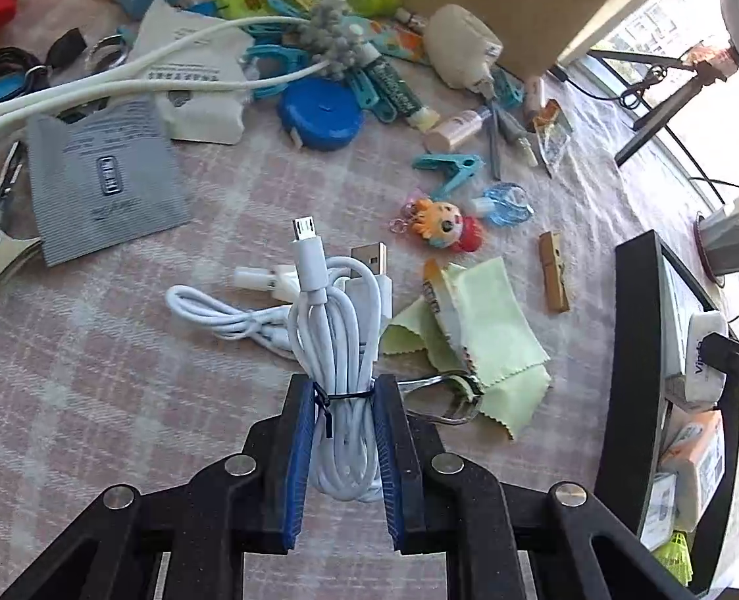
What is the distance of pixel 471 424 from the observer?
220 mm

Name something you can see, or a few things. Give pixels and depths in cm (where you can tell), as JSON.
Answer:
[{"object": "coiled white USB cable", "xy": [342, 335]}, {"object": "pink checked tablecloth", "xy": [56, 427], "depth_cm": 13.0}]

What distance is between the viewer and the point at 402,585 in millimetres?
178

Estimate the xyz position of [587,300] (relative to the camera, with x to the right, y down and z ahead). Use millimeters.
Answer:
(177, 3, 295)

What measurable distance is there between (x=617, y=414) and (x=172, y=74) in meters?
0.381

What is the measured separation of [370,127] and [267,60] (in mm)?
78

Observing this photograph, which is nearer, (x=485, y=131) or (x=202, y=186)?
(x=202, y=186)

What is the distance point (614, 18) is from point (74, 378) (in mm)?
584

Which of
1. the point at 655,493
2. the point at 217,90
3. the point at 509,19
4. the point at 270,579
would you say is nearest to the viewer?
the point at 270,579

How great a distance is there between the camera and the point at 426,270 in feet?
0.629

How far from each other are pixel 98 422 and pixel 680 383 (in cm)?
39.9

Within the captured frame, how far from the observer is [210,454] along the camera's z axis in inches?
6.23

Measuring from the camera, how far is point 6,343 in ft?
0.416

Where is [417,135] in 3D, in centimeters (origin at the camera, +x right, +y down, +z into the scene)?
(3.4, -11.1, 25.7)

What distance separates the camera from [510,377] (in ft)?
0.729

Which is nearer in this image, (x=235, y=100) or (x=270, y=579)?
(x=270, y=579)

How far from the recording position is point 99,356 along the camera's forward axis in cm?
14.7

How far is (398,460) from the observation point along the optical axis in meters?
0.085
